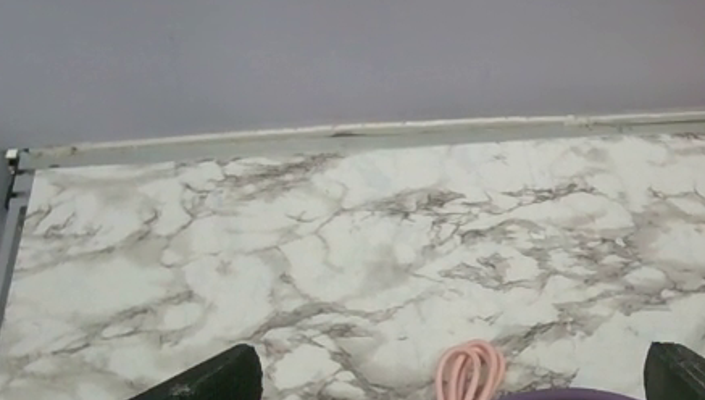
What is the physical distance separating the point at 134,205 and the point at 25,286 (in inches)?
4.84

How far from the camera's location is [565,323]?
64.0cm

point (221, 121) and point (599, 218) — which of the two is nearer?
point (599, 218)

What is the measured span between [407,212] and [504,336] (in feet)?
0.556

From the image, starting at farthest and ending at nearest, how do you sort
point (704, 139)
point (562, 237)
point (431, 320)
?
1. point (704, 139)
2. point (562, 237)
3. point (431, 320)

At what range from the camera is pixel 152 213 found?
75.0cm

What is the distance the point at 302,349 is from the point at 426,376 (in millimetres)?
116

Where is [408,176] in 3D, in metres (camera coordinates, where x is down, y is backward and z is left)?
(-0.025, -0.759, -0.062)

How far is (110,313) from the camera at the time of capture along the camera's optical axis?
68.4cm

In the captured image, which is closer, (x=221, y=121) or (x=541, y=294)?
(x=541, y=294)

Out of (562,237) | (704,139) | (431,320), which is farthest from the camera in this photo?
(704,139)

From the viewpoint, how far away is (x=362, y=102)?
781 millimetres

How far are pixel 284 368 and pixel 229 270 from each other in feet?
0.392

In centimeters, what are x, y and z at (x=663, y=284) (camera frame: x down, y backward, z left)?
(8.3, -65.6, -31.1)

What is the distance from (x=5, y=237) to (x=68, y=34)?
209mm

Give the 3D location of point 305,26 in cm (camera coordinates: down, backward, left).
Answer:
(-16.2, -70.0, 4.0)

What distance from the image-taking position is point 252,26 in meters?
0.701

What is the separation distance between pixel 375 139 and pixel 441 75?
104mm

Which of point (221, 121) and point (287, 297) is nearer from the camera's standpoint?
point (287, 297)

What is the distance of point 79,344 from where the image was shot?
2.186 ft

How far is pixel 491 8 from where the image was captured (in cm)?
68.3

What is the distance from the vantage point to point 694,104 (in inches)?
31.18

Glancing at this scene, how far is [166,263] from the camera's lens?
2.338 feet
